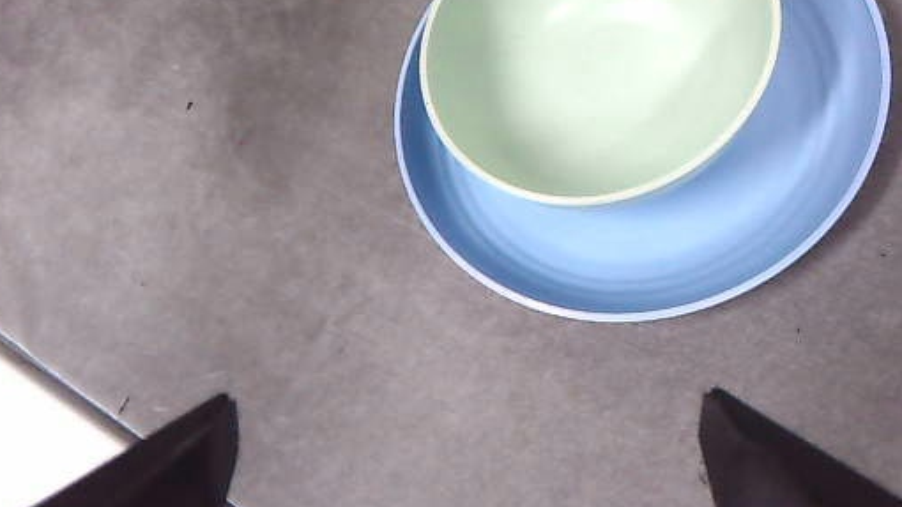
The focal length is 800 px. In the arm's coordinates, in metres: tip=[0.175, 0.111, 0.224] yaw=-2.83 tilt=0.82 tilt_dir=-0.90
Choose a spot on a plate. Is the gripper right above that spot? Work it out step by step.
Plate: at (672, 251)
Spot straight below the gripper: (655, 498)
Offset right in the image ≈ 0.016 m
Offset up in the image ≈ 0.093 m
Image right, in the arm's axes = (cos(yaw), sin(yaw)) = (cos(-2.83), sin(-2.83)) = (-0.952, -0.307)
Image up, in the arm's axes = (-sin(yaw), cos(yaw)) = (0.307, -0.952)
Move = offset right × image right + offset up × image up = 0.016 × (-0.952, -0.307) + 0.093 × (0.307, -0.952) = (0.013, -0.093) m
Target = tip + move = (0.175, 0.111) + (0.013, -0.093) = (0.188, 0.018) m
Distance to move = √(0.013² + (-0.093)²) = 0.094 m
Lined up (within 0.02 m)? 0.094 ≥ 0.02, so no
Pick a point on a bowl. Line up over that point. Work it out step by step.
Bowl: at (602, 36)
Spot straight below the gripper: (655, 498)
Offset right in the image ≈ -0.006 m
Offset up in the image ≈ 0.199 m
Image right, in the arm's axes = (cos(yaw), sin(yaw)) = (cos(-2.83), sin(-2.83)) = (-0.952, -0.307)
Image up, in the arm's axes = (-sin(yaw), cos(yaw)) = (0.307, -0.952)
Move = offset right × image right + offset up × image up = -0.006 × (-0.952, -0.307) + 0.199 × (0.307, -0.952) = (0.067, -0.188) m
Target = tip + move = (0.175, 0.111) + (0.067, -0.188) = (0.242, -0.077) m
Distance to move = √(0.067² + (-0.188)²) = 0.200 m
Lined up before the move (within 0.02 m)? 0.200 ≥ 0.02, so no
